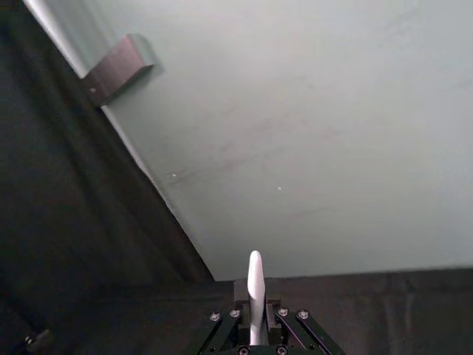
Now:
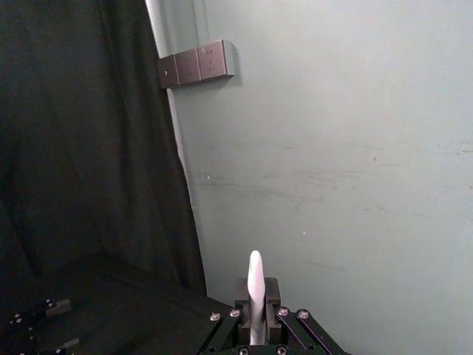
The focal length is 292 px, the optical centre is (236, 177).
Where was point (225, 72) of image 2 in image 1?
[143, 64]
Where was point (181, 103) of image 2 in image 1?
[121, 115]
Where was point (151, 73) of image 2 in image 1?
[80, 96]
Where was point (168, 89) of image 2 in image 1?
[103, 106]
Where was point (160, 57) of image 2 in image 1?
[82, 77]
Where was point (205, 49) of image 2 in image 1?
[116, 49]
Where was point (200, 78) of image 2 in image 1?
[123, 80]
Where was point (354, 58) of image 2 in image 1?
out of view
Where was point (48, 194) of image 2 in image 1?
[20, 248]
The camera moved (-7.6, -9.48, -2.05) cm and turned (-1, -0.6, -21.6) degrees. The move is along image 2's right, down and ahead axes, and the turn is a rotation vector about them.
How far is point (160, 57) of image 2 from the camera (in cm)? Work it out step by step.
In image 1: (82, 77)
Lens distortion: small
Corrected for the turn = (82, 77) rotated by (1, 0.6, 21.6) degrees = (133, 22)
Parallax in y = 22 − 57 = -35 px
Pixels from centre = 22 − 177 = -155 px
Depth = (focal length × move down − pixels from centre × move ahead) ÷ parallax = (292 × (-9.48) − (-155) × (-2.05)) ÷ (-35) = (-2768.16 − 317.75) ÷ (-35) = -3085.91 ÷ (-35) = 88.2 cm
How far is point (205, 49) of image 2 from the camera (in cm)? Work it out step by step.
In image 1: (116, 49)
Lens distortion: small
Corrected for the turn = (116, 49) rotated by (1, 0.6, 21.6) degrees = (175, 8)
Parallax in y = 8 − 49 = -41 px
Pixels from centre = 8 − 177 = -169 px
Depth = (focal length × move down − pixels from centre × move ahead) ÷ parallax = (292 × (-9.48) − (-169) × (-2.05)) ÷ (-41) = (-2768.16 − 346.45) ÷ (-41) = -3114.61 ÷ (-41) = 76.0 cm
